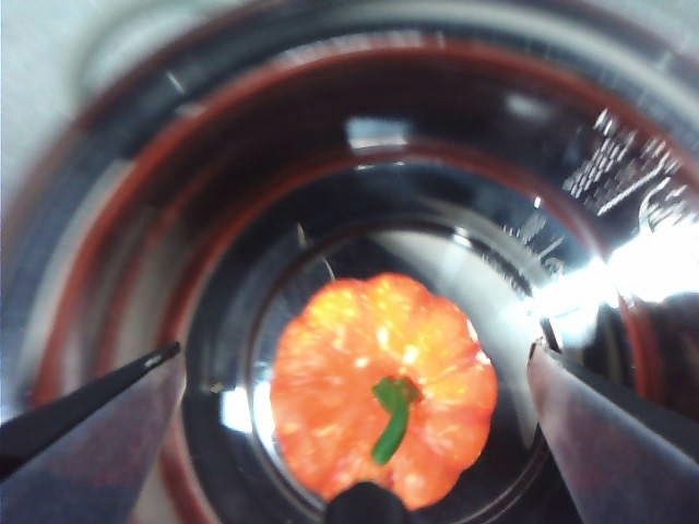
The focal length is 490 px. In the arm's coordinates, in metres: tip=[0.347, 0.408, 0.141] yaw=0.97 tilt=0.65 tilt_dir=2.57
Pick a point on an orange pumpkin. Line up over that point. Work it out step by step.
Orange pumpkin: at (340, 372)
Spot straight below the gripper: (358, 358)
Gap right in the image ~ -0.005 m
Gap up in the image ~ -0.005 m
Image right, in the arm's axes = (cos(yaw), sin(yaw)) = (cos(0.97), sin(0.97)) = (0.565, 0.825)
Image up, in the arm's axes = (-sin(yaw), cos(yaw)) = (-0.825, 0.565)
Move = gap right * image right + gap up * image up = -0.005 * (0.565, 0.825) + (-0.005) * (-0.825, 0.565) = (0.001, -0.007) m
Target = tip + move = (0.347, 0.408) + (0.001, -0.007) = (0.348, 0.401) m
Distance to move = sqrt(0.001**2 + (-0.007)**2) = 0.007 m
Lined up to begin with (within 0.02 m)? 0.007 < 0.02, so yes
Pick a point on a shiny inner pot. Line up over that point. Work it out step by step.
Shiny inner pot: at (360, 164)
Spot straight below the gripper: (358, 358)
Gap right in the image ~ -0.001 m
Gap up in the image ~ 0.086 m
Image right, in the arm's axes = (cos(yaw), sin(yaw)) = (cos(0.97), sin(0.97)) = (0.565, 0.825)
Image up, in the arm's axes = (-sin(yaw), cos(yaw)) = (-0.825, 0.565)
Move = gap right * image right + gap up * image up = -0.001 * (0.565, 0.825) + 0.086 * (-0.825, 0.565) = (-0.072, 0.048) m
Target = tip + move = (0.347, 0.408) + (-0.072, 0.048) = (0.275, 0.456) m
Distance to move = sqrt((-0.072)**2 + 0.048**2) = 0.087 m
Lined up to begin with (within 0.02 m)? 0.087 >= 0.02, so no
